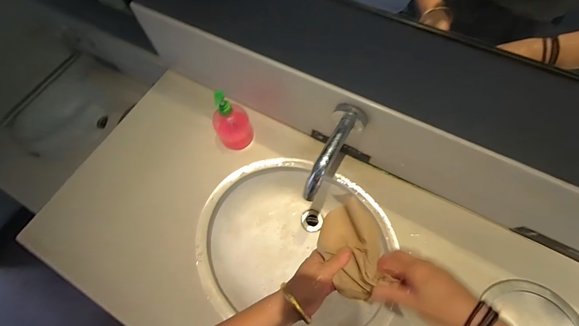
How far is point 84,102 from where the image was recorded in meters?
0.982

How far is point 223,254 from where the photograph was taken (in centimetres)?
62.8

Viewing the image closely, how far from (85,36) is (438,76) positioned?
1065 mm

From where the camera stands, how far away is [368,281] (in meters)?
0.367

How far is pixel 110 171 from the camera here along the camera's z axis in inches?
27.37

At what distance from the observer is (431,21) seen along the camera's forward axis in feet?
1.816

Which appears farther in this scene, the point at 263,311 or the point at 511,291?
the point at 511,291

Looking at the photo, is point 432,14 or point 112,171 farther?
point 112,171

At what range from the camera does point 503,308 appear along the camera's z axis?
1.650 feet

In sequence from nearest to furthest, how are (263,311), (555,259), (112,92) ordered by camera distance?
(263,311) → (555,259) → (112,92)

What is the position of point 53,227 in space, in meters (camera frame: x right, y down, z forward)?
(-0.570, 0.155, 0.640)

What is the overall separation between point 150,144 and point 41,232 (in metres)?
0.322

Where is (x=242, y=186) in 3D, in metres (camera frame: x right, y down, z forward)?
(-0.119, 0.060, 0.676)

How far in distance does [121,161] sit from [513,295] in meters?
0.928

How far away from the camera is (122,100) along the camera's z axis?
3.607 ft

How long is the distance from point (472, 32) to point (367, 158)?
18.88 inches

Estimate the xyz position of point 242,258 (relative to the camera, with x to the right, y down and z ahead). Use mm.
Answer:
(-115, 234, 650)

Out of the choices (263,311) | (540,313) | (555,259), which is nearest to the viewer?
(263,311)

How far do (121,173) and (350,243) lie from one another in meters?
0.658

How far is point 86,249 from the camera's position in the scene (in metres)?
0.750

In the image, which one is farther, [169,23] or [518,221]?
[169,23]

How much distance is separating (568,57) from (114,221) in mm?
1084

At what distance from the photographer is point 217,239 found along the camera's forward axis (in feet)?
2.064
